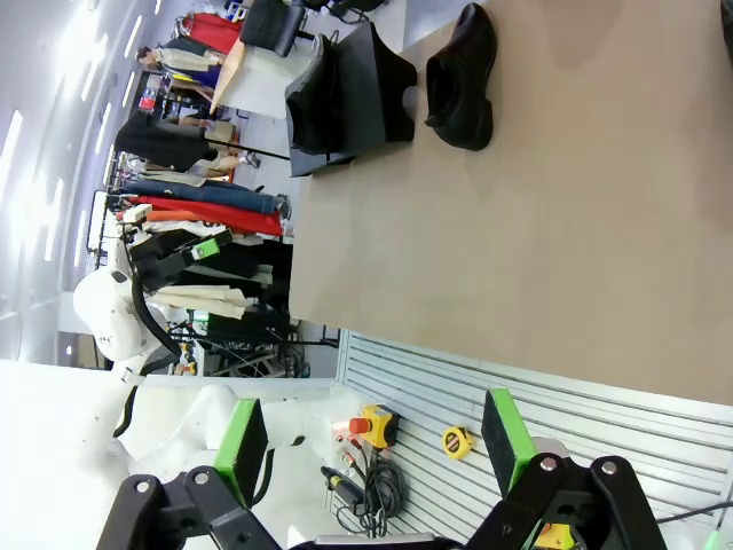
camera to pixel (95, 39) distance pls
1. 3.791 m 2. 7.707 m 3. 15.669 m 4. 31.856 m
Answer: 1.
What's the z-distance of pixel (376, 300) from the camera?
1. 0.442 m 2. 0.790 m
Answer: 2.
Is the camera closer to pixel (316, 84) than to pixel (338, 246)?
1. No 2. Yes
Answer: 2.
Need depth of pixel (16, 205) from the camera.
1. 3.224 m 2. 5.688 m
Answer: 1.
